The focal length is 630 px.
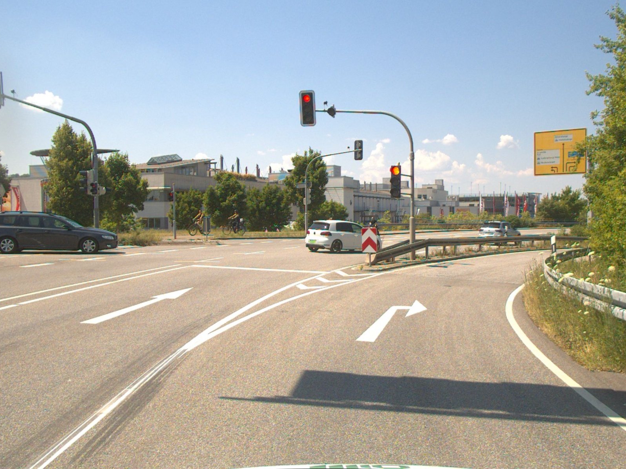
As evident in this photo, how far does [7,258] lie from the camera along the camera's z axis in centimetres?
2114

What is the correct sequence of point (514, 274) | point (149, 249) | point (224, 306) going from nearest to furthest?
point (224, 306)
point (514, 274)
point (149, 249)

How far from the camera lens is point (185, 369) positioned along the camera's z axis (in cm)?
640

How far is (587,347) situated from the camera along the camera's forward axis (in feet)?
25.7

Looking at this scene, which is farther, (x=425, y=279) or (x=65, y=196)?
(x=65, y=196)

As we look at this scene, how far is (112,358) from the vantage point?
675 cm

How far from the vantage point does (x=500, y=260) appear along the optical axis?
26875 mm

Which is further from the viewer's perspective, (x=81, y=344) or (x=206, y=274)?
(x=206, y=274)

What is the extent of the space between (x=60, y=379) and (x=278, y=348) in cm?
268

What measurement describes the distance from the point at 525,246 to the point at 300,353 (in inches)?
1326

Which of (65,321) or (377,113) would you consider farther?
(377,113)

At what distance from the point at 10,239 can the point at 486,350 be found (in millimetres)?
20571

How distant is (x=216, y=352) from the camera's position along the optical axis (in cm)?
726

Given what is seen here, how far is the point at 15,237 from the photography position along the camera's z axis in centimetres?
2360

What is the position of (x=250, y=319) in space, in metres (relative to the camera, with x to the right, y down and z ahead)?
(-0.95, 1.24, 9.66)

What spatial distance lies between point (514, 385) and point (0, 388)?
4.78 metres

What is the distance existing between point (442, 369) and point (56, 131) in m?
47.8

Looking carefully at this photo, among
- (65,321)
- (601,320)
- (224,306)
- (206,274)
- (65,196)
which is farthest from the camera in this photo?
(65,196)

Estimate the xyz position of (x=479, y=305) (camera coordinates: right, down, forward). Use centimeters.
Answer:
(326, 132, 1229)

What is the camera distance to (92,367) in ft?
20.7

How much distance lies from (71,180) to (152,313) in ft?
137

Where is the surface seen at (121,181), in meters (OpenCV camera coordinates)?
(-17.11, -4.57, 56.91)

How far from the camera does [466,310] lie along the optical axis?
11.6 m
